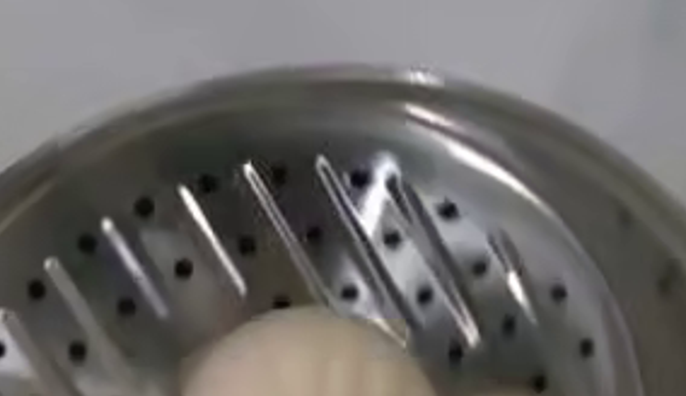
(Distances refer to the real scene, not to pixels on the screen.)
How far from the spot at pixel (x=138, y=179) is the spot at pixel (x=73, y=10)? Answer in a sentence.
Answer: The spot at pixel (x=138, y=179) lies at a distance from the spot at pixel (x=73, y=10) of about 6.8 in.
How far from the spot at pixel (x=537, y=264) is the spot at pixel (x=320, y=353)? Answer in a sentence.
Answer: The spot at pixel (x=537, y=264) lies at a distance from the spot at pixel (x=320, y=353) of about 3.5 in.
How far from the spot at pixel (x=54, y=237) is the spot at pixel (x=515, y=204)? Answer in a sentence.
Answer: The spot at pixel (x=54, y=237) lies at a distance from the spot at pixel (x=515, y=204) of about 6.3 in.
